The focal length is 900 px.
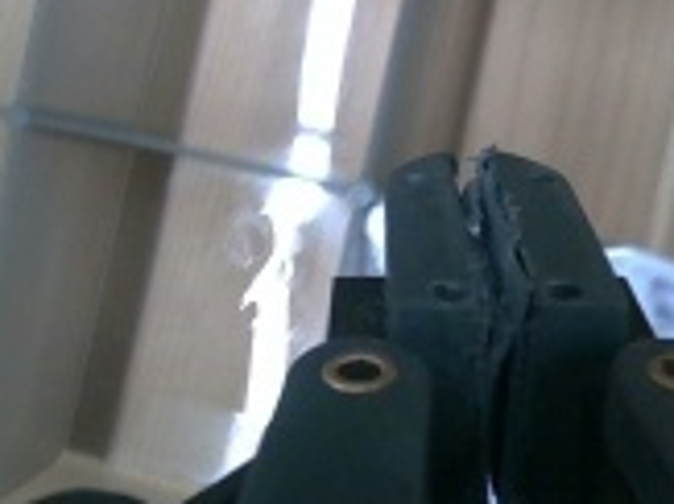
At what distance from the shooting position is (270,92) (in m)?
0.19

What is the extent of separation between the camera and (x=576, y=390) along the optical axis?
0.08 m

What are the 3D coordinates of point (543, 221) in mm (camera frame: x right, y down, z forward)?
(21, -3, 88)

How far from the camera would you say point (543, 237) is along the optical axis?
0.09m

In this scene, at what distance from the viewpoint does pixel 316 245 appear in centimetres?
19.0

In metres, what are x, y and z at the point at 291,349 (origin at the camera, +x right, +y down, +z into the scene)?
(-0.009, 0.020, 0.191)

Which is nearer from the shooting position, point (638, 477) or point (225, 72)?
point (638, 477)

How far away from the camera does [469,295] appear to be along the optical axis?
8.1 cm

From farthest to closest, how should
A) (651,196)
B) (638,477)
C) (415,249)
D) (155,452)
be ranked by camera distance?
(155,452) → (651,196) → (415,249) → (638,477)

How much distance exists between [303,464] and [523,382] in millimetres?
26

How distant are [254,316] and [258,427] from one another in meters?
0.02

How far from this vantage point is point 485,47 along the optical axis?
181 mm

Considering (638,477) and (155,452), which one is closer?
(638,477)

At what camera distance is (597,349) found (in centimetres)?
7.8

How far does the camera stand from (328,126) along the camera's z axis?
187mm

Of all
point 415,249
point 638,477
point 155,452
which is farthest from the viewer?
point 155,452

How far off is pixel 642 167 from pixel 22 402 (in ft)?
0.42

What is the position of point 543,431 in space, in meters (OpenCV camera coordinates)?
(0.019, 0.016, 0.081)

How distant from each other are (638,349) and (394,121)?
11.3 centimetres

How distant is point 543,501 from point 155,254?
0.13 meters

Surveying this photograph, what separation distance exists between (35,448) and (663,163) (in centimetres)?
13.8

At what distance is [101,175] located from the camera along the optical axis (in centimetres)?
18.2
